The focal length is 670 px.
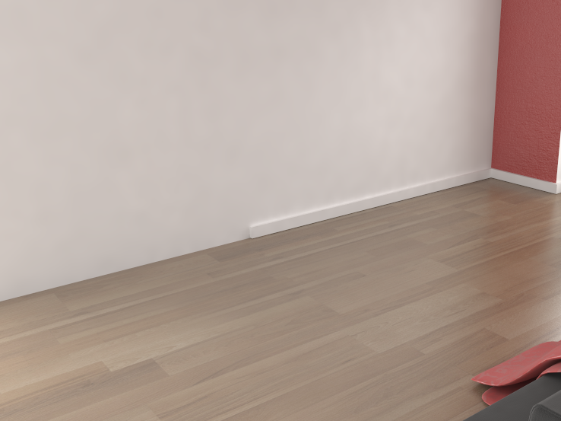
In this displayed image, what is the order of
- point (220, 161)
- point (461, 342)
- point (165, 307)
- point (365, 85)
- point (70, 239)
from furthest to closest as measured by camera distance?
point (365, 85), point (220, 161), point (70, 239), point (165, 307), point (461, 342)

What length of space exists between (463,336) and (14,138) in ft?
6.20

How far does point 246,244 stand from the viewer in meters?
3.39

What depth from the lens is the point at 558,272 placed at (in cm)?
295

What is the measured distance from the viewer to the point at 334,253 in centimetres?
324

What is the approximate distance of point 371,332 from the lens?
8.16 ft

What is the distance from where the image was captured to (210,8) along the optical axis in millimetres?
3043

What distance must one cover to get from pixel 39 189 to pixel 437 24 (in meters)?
2.39

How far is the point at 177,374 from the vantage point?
226cm

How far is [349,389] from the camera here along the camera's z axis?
7.02 feet

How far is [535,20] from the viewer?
3.96m

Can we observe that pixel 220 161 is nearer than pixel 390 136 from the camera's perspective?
Yes

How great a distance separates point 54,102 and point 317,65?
1.34 metres

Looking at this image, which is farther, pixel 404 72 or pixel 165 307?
pixel 404 72

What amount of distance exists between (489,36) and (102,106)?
2505 millimetres

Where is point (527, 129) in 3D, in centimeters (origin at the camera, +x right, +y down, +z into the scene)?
(155, -51, 416)

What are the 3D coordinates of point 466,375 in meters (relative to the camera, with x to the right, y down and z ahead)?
(0.61, 0.54, 2.19)

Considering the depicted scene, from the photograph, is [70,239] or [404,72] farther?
[404,72]

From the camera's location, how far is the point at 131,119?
9.74ft

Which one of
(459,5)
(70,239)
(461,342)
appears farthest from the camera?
(459,5)

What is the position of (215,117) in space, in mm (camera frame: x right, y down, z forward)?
(-307, -439, 3195)

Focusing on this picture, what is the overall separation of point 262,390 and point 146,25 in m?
1.63

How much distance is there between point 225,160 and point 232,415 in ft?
4.98
